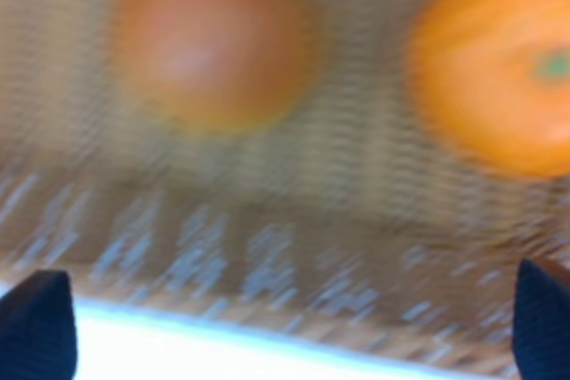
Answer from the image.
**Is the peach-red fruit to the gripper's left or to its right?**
left

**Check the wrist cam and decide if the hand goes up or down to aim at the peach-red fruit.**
up

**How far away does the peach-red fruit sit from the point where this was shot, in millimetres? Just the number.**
199

